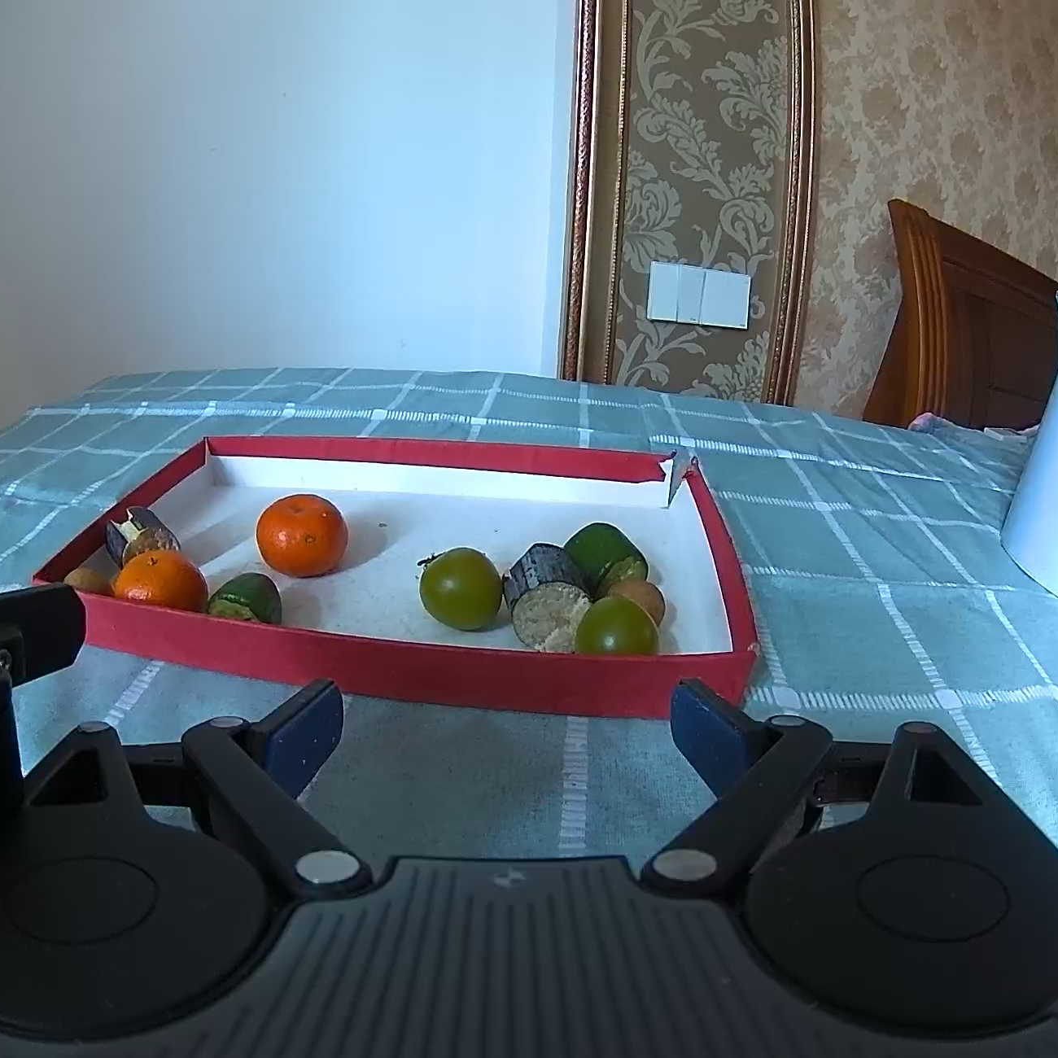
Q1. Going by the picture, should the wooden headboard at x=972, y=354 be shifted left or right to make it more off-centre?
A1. Right

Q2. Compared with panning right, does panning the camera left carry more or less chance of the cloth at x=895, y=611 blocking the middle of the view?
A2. Less

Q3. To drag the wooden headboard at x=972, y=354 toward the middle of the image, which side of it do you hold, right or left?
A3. Left

